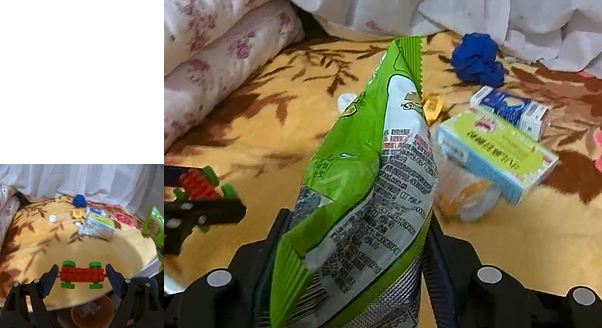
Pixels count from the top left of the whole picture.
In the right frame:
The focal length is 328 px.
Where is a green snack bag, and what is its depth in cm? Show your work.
Pixel: (369, 192)
Edges: (293, 208), (430, 225)
Size in the image = √((430 − 293)² + (225 − 208)²) = 138 px
Real size ≈ 4.1 cm
Distance = focal length × real size / size in the image = 328 × 4.1 / 138 = 9.7 cm
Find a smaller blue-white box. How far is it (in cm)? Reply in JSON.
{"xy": [512, 106], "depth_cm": 42.3}
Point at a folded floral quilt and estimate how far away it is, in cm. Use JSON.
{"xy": [166, 48], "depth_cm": 42.4}
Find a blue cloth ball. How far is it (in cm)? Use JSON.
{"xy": [479, 59], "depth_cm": 51.0}
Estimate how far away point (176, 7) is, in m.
0.439
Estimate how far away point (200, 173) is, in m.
0.245
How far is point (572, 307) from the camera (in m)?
0.061
